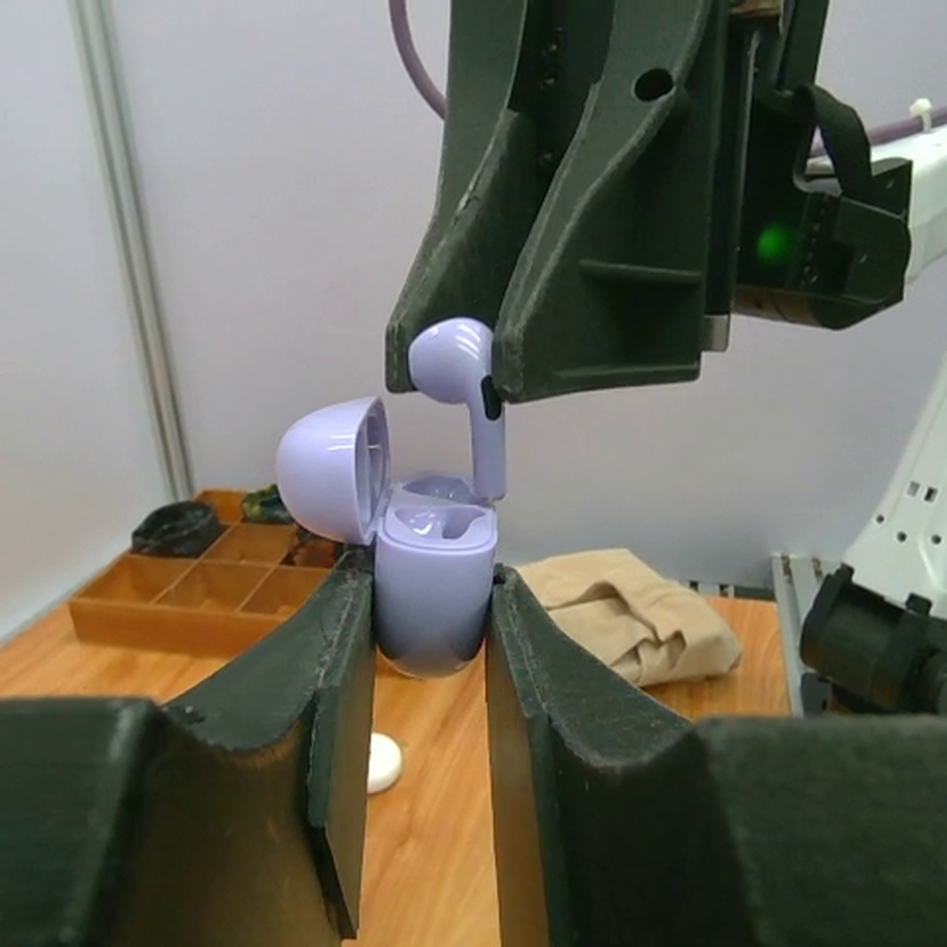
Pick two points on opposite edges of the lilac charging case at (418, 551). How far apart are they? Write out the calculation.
Physical size ≈ 4.7 cm
Edge pixels: (324, 408), (480, 644)
Size in the image = √((480 - 324)² + (644 - 408)²) = 283 px
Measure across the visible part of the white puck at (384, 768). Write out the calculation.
Physical size ≈ 3.7 cm
Edge pixels: (383, 791), (387, 737)
Size in the image = √((387 - 383)² + (791 - 737)²) = 54 px
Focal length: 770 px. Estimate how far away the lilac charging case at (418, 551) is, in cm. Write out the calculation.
Depth = focal length · physical size / size in the image = 770 · 4.7 / 283 = 12.8 cm
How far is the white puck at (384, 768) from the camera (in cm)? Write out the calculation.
Depth = focal length · physical size / size in the image = 770 · 3.7 / 54 = 52.8 cm
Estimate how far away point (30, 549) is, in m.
0.81
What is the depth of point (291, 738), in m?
0.07
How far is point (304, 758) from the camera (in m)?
0.07
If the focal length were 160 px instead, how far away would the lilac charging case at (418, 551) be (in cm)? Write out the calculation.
Depth = focal length · physical size / size in the image = 160 · 4.7 / 283 = 2.7 cm
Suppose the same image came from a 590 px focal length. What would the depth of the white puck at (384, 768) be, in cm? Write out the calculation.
Depth = focal length · physical size / size in the image = 590 · 3.7 / 54 = 40.4 cm
